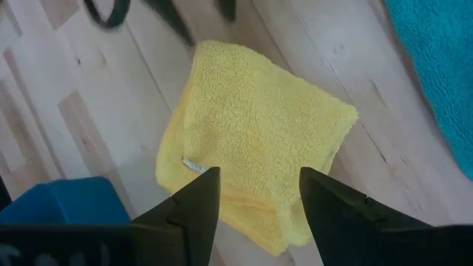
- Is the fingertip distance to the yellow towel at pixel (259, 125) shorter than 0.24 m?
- Yes
